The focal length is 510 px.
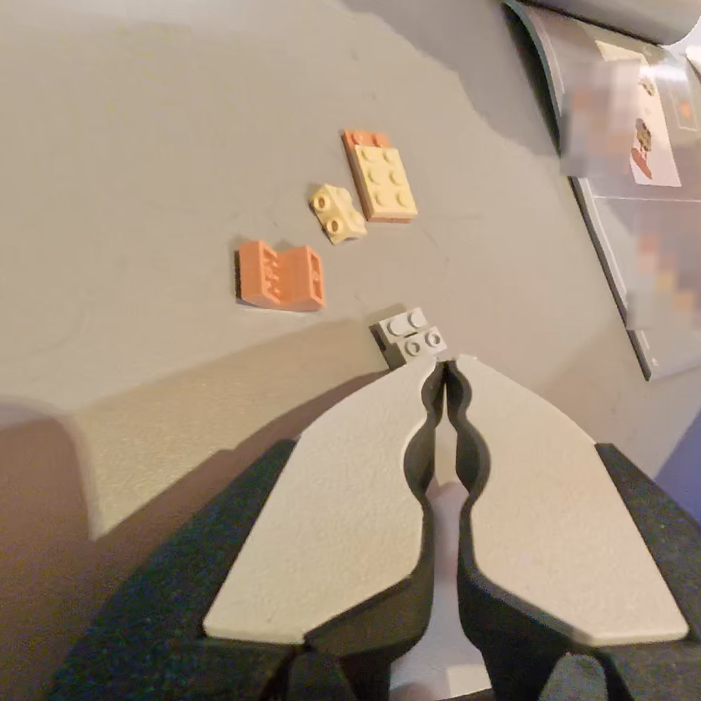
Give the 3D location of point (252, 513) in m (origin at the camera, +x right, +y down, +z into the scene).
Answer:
(-0.014, 0.026, 0.082)

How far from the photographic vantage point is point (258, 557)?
0.243ft

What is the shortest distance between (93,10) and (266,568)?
0.161 m

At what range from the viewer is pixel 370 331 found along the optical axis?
0.520 ft

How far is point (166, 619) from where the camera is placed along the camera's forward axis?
0.221 ft

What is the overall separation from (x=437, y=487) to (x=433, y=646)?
44mm

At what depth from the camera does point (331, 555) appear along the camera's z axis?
7.3cm

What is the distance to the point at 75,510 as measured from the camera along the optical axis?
0.117 metres

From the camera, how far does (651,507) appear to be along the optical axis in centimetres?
7.2

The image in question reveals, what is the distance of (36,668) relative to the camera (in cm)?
10.5

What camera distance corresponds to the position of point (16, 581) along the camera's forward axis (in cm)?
11.0

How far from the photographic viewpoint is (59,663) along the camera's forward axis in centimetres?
10.7

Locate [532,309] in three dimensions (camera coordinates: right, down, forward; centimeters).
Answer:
(7.2, -1.5, 18.7)

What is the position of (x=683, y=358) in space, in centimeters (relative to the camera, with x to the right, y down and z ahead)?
(15.5, 0.4, 21.0)
